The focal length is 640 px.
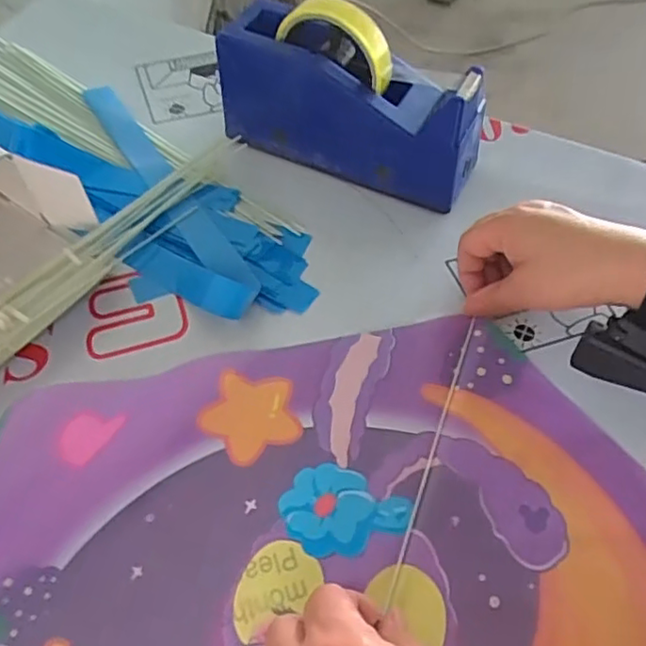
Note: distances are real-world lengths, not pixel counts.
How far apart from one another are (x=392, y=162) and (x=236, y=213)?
12.5cm

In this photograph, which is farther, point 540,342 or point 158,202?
point 158,202

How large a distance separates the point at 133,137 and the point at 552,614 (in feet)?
1.536

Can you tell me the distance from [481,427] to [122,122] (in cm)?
39.3

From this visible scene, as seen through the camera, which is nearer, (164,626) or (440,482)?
(164,626)

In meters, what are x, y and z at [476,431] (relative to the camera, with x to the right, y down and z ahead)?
(0.095, 0.067, 0.395)

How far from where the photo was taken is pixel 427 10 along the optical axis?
4.532 feet

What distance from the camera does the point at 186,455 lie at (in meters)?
0.394

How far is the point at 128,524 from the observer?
14.65 inches

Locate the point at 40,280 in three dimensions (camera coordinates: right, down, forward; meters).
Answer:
(-0.193, -0.030, 0.449)

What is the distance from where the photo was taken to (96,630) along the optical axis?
342 mm

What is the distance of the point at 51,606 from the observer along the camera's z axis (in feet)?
1.146

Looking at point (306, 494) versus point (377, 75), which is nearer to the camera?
point (306, 494)

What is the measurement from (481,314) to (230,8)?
0.921 metres

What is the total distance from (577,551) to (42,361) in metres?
0.350

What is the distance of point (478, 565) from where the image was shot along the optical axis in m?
0.355

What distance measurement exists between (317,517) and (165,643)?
3.95 inches

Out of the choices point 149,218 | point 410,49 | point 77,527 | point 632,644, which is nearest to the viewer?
point 632,644

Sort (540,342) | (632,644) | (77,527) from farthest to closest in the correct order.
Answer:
(540,342) > (77,527) > (632,644)

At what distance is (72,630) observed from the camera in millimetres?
342

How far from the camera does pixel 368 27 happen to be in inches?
17.01

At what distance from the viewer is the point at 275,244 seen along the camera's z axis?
0.477 meters

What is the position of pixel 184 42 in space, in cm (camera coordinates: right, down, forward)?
(-13.3, -26.9, 61.5)
